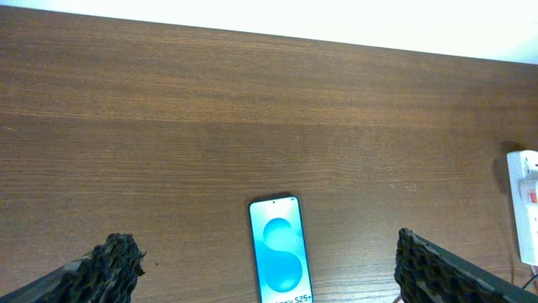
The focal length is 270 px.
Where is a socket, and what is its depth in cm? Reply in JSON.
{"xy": [522, 159], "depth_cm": 50.9}
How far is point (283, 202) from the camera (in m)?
0.40
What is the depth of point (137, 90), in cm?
38.1
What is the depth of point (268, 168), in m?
0.41
